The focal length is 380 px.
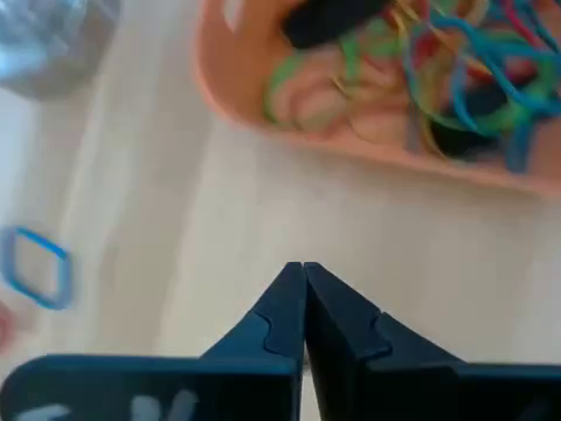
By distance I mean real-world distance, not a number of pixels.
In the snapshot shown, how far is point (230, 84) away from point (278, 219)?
0.08 meters

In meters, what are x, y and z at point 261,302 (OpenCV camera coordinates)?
(-0.004, 0.019, 0.079)

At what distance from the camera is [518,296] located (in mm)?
197

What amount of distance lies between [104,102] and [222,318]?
165mm

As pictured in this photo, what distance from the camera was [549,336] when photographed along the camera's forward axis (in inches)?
7.59

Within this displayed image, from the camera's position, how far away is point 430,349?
6.2cm

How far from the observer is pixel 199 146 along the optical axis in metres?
0.24

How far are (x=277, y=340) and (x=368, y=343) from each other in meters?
0.01

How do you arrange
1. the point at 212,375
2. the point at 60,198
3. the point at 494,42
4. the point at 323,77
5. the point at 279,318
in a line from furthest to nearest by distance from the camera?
1. the point at 60,198
2. the point at 323,77
3. the point at 494,42
4. the point at 279,318
5. the point at 212,375

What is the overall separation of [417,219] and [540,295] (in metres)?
0.07

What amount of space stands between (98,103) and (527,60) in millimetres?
250

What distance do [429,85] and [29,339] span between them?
0.976 feet

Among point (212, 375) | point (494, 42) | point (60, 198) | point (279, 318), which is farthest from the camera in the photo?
point (60, 198)

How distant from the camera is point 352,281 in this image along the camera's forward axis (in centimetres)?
21.3

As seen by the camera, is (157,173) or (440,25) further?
(157,173)

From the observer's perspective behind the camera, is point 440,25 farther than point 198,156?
No

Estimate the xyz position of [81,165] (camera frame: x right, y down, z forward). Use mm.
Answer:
(-137, -31, 251)

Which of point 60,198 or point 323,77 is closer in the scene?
point 323,77

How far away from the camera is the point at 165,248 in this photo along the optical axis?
0.771ft

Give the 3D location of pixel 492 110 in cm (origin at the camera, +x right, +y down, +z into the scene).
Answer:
(9.7, -4.6, 17.9)

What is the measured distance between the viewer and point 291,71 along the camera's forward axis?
22.4cm

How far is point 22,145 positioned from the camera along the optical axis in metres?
0.26

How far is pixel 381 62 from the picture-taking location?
0.21m
